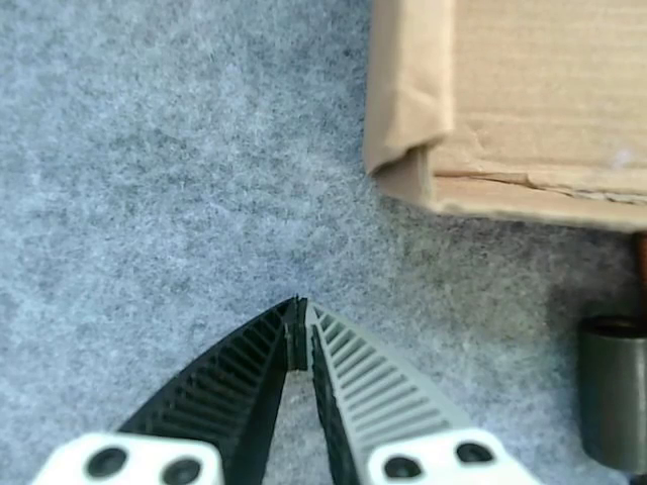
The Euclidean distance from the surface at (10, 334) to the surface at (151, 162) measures 6 centimeters.
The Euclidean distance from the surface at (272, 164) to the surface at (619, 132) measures 8 centimeters.
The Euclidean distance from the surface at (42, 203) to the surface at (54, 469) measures 7 centimeters.
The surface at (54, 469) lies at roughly 7 centimeters from the camera.
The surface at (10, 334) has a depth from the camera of 12 centimeters.
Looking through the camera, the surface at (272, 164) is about 12 centimeters away.
